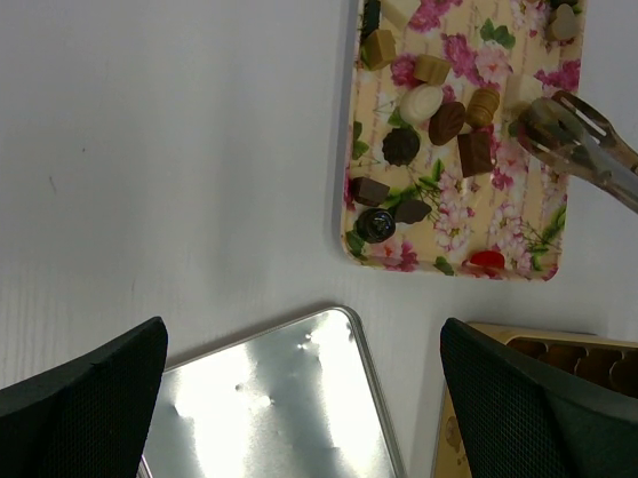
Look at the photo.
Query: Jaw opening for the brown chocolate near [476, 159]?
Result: 2.3 cm
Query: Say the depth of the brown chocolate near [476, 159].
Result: 36.0 cm
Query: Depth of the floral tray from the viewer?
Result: 39.1 cm
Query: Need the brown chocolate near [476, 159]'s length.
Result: 3.3 cm
